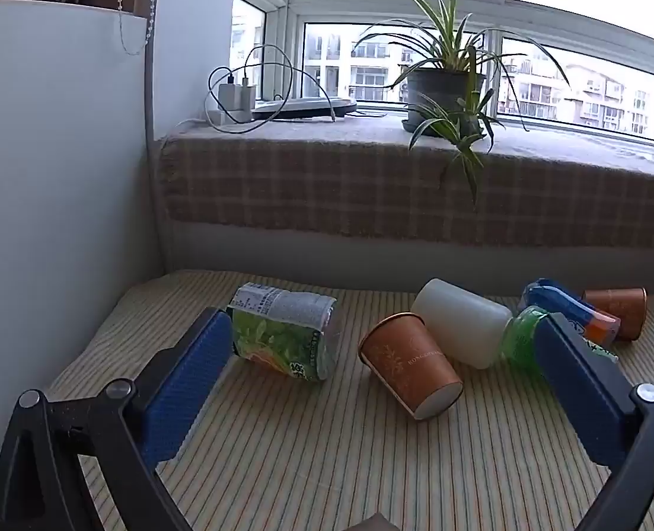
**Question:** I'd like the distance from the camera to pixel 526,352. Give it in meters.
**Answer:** 0.319 metres.

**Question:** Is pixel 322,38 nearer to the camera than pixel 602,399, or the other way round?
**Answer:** Pixel 602,399.

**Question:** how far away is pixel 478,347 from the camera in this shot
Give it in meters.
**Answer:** 0.333 metres.

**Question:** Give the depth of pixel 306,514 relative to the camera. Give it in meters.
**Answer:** 0.224 metres.

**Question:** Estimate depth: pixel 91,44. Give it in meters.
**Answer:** 0.333 metres.

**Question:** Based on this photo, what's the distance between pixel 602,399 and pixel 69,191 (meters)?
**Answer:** 0.505 metres.

